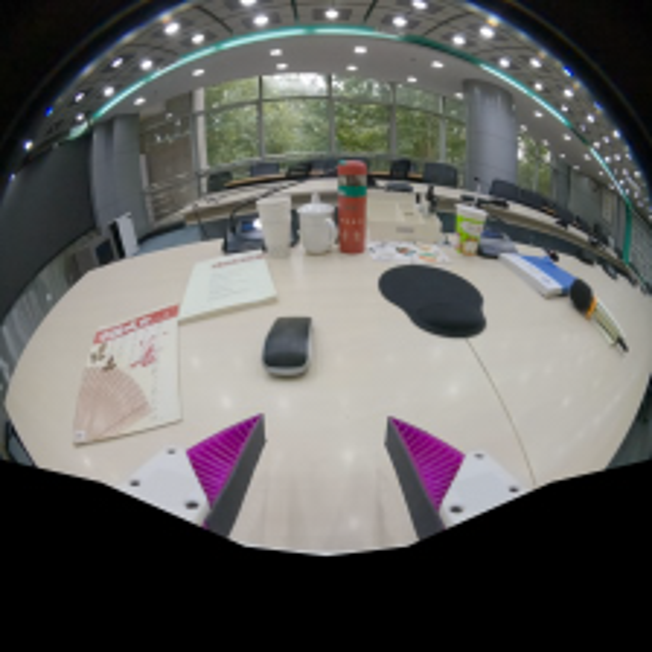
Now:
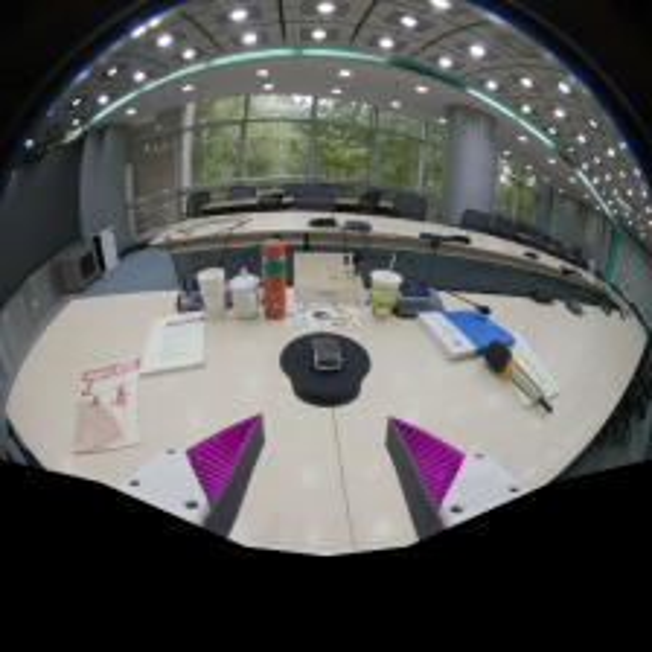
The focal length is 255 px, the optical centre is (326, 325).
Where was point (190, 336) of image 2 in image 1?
[249, 272]
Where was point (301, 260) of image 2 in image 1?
[372, 197]
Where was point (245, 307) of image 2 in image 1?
[317, 239]
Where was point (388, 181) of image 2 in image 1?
[410, 156]
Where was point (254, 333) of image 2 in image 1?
[333, 266]
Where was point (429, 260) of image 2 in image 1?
hidden
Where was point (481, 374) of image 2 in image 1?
[570, 312]
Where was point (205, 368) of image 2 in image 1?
[277, 303]
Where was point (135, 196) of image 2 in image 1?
[151, 183]
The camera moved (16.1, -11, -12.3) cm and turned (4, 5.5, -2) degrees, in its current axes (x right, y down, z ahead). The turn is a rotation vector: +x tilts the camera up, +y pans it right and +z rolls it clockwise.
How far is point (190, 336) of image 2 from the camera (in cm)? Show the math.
Same point in image 1: (249, 272)
Lens distortion: too large to triangulate
Estimated depth ≈ 62.1 cm
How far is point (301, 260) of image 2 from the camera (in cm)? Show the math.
Same point in image 1: (372, 197)
Lens distortion: too large to triangulate
Estimated depth ≈ 85.6 cm
